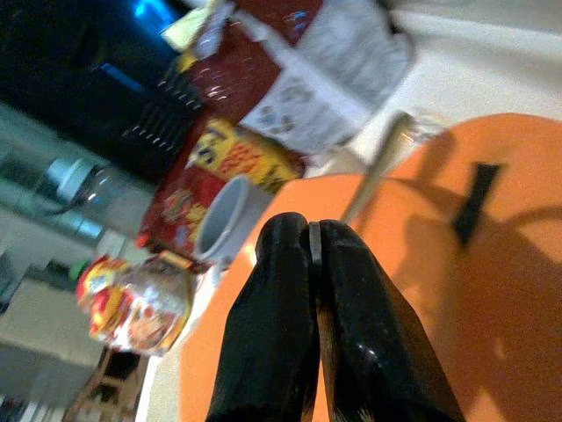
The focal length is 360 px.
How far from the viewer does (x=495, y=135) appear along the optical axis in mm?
181

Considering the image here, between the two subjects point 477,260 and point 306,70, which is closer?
point 477,260

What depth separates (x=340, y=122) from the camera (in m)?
0.33

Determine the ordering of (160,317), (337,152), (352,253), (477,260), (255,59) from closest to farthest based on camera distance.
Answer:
(352,253), (477,260), (255,59), (337,152), (160,317)

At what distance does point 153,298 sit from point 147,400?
132mm

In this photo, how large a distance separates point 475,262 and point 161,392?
0.42 m

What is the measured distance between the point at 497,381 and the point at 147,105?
53.8cm

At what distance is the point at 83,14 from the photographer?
1.547ft

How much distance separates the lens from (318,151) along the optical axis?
0.35 meters

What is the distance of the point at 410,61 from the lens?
12.33 inches

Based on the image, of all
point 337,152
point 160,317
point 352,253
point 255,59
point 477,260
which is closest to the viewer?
point 352,253

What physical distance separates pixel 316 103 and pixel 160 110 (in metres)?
0.32

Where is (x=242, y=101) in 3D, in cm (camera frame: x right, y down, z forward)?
(-3.4, -9.6, 32.4)

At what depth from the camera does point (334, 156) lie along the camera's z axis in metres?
0.35

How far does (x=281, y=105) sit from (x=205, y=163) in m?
0.10

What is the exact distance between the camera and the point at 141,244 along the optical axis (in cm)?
48.9

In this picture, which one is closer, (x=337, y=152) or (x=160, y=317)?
(x=337, y=152)

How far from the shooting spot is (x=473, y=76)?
24.0 cm

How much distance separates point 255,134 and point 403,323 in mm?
322

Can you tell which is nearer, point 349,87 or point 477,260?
point 477,260

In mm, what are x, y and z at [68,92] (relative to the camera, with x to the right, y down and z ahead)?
(-312, -168, 521)

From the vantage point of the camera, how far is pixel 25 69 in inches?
19.75

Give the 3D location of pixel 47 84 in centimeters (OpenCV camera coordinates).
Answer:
(-33.7, -17.7, 51.4)
